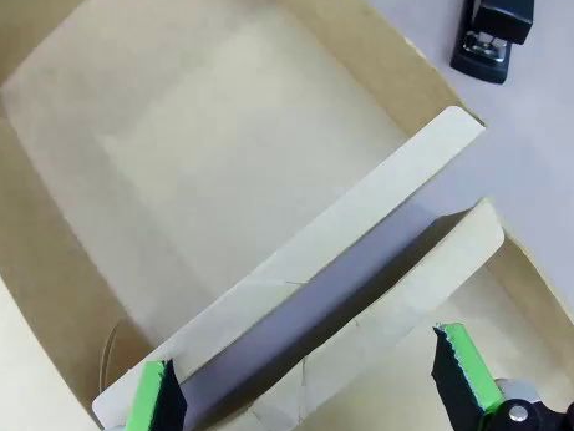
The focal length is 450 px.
which one closer to camera, the spot at (31, 421) or the spot at (79, 28)?
The spot at (31, 421).
Quick check: how far is the spot at (235, 101) from the spot at (89, 105)?
3.8 in.
How far off is the spot at (235, 101) from whoever took this picture?
9.9 in.
distance from camera to the spot at (89, 105)?
10.3 in.
Camera distance of the spot at (80, 30)?
10.5 in.
